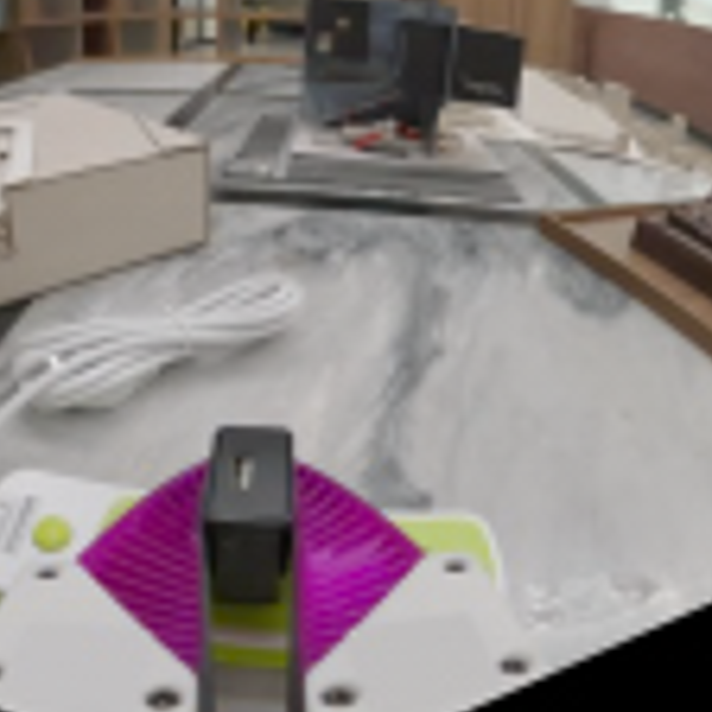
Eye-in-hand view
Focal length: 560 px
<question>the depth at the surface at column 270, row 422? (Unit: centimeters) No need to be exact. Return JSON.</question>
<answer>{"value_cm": 29}</answer>
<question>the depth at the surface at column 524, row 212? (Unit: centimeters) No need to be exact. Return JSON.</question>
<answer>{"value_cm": 60}</answer>
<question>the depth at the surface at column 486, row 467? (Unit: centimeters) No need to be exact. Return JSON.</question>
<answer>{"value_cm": 28}</answer>
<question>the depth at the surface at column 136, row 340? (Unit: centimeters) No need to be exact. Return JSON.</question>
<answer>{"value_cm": 28}</answer>
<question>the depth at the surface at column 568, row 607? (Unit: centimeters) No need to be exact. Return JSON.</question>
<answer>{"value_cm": 21}</answer>
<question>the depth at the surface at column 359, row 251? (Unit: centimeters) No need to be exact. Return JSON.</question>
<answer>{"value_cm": 47}</answer>
